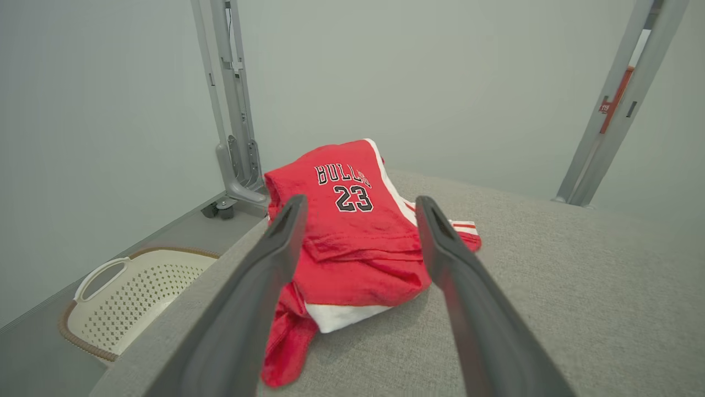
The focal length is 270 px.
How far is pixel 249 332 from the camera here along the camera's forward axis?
0.06 metres

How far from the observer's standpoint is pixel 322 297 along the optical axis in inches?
7.89

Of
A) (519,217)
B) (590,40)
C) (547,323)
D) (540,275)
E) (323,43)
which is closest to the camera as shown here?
(547,323)

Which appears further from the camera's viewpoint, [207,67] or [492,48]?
[207,67]

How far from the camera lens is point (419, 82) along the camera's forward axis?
70.3cm

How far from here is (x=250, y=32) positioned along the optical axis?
31.86 inches

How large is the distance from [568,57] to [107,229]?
1.13m

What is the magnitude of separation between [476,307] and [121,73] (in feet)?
2.66

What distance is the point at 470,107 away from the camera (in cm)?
68.5

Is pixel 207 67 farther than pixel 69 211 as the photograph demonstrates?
Yes

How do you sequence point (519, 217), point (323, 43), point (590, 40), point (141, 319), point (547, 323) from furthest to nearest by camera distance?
point (323, 43) > point (141, 319) > point (590, 40) > point (519, 217) > point (547, 323)

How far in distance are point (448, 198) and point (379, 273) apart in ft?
0.79

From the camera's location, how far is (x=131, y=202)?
2.204 ft

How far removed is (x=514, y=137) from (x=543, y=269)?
0.50 m

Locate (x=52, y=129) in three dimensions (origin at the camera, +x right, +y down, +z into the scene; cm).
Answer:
(-58.8, -11.7, 49.7)

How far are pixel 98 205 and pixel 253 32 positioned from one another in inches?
24.53

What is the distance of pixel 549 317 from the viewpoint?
235 mm

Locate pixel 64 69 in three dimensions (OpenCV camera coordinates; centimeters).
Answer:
(-56.0, -23.4, 49.4)

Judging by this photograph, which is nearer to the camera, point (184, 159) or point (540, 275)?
point (540, 275)

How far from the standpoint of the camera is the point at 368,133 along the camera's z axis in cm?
81.3

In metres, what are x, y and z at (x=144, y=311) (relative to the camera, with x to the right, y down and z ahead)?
(-0.490, 0.287, 0.616)

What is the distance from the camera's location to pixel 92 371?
0.51 meters

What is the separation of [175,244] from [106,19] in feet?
1.97
